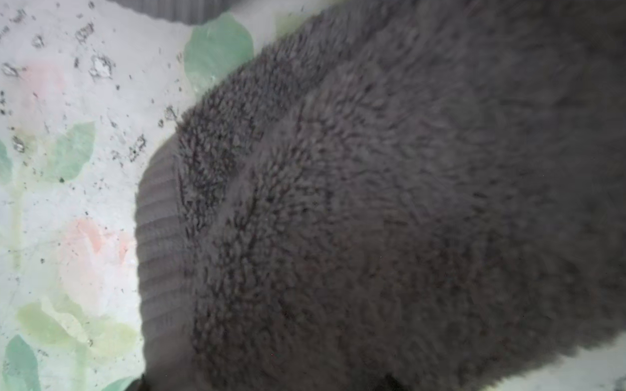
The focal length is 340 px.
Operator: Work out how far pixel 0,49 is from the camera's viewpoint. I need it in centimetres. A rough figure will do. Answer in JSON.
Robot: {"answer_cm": 14}
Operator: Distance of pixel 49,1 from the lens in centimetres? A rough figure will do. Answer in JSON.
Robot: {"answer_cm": 13}
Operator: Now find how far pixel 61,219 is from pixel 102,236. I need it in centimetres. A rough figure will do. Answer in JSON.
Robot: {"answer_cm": 2}
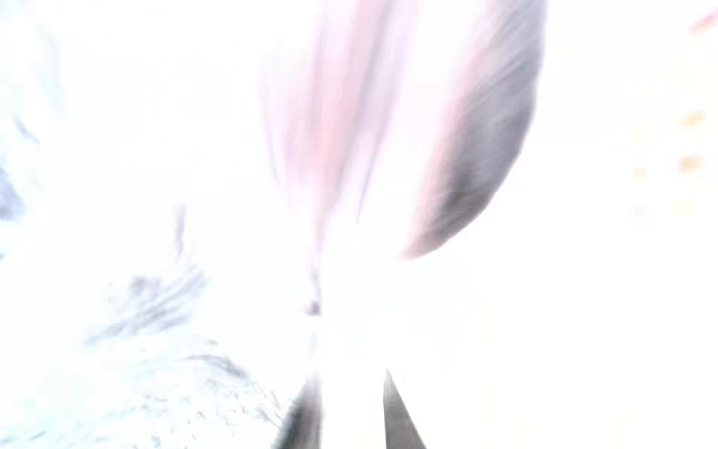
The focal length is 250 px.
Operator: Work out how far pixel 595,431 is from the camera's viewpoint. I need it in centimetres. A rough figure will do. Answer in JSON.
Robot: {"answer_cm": 13}
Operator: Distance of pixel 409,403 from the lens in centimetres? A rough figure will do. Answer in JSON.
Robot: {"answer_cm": 13}
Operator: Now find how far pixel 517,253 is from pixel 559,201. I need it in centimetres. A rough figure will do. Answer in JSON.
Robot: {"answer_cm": 3}
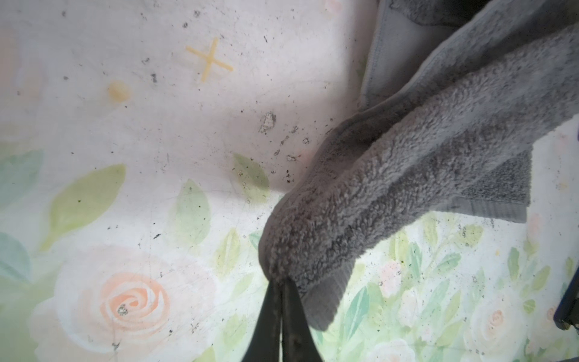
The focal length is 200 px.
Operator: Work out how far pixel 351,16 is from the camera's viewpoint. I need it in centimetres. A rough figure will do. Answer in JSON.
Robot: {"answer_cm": 18}
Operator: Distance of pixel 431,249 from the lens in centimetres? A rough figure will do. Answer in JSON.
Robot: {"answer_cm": 24}
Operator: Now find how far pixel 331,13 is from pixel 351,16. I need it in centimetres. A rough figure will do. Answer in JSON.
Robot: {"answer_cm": 2}
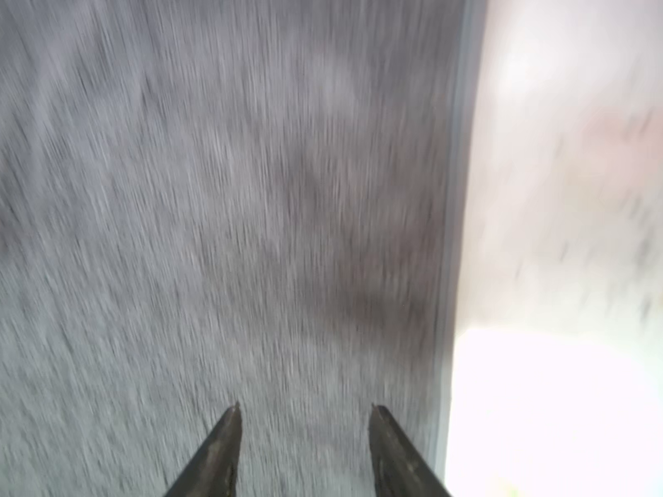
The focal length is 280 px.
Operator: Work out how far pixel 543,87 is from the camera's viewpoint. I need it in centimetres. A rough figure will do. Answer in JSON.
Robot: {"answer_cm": 14}
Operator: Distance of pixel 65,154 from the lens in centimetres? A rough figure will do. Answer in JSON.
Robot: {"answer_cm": 13}
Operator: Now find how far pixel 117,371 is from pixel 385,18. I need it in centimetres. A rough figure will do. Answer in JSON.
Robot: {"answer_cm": 21}
